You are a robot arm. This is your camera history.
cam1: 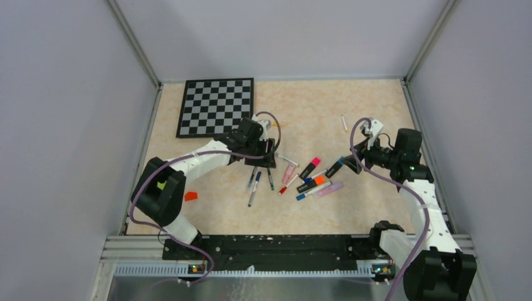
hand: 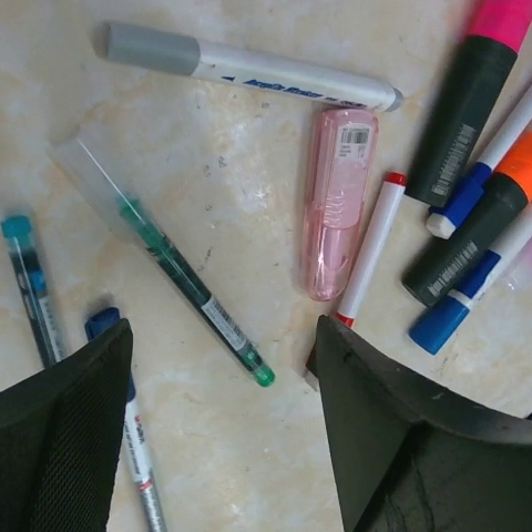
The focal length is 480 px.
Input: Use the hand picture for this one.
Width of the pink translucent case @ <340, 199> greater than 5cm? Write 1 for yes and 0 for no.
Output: 0
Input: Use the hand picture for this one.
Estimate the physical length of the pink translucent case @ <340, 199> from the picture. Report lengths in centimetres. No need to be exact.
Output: About 8cm, I think.
